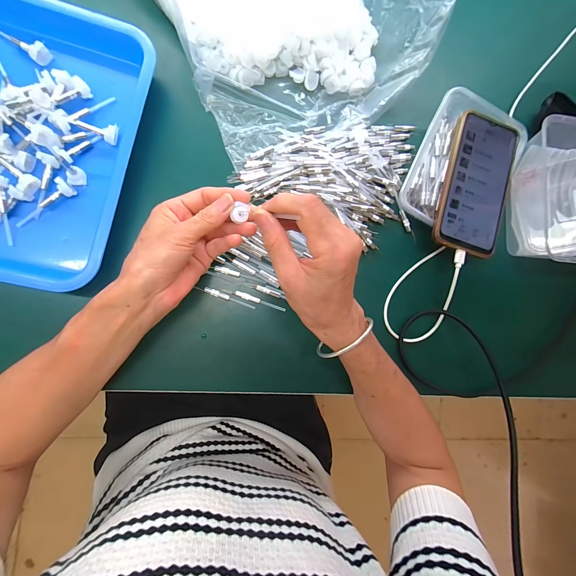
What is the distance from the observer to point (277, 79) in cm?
33.5

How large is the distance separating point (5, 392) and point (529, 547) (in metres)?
2.135

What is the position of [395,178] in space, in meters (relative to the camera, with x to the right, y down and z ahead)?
(0.134, -0.137, 0.338)

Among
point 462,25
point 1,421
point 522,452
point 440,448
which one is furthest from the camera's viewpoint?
point 522,452

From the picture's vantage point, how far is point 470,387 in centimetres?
36.7

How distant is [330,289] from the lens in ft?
0.676

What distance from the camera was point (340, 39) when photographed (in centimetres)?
32.8

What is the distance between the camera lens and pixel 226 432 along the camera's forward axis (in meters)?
0.390

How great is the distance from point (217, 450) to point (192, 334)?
0.172 meters

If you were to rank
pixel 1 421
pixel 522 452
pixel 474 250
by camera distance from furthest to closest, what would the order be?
pixel 522 452 > pixel 474 250 > pixel 1 421

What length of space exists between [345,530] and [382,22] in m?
0.589

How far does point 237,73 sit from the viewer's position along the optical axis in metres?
0.313

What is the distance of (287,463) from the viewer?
36.3 cm

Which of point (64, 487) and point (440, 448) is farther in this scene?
point (64, 487)

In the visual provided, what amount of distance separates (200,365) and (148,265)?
0.458 feet

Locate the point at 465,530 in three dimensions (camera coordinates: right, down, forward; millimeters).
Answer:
(155, 211, 236)

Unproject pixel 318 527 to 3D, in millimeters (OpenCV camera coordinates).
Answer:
(28, 223, 253)

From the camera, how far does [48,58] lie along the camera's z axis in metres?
0.293

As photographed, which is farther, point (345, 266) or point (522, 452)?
point (522, 452)

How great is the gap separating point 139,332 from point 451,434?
4.669 feet

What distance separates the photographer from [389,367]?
0.273m

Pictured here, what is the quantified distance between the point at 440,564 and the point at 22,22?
63.9cm

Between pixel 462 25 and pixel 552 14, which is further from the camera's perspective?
pixel 462 25
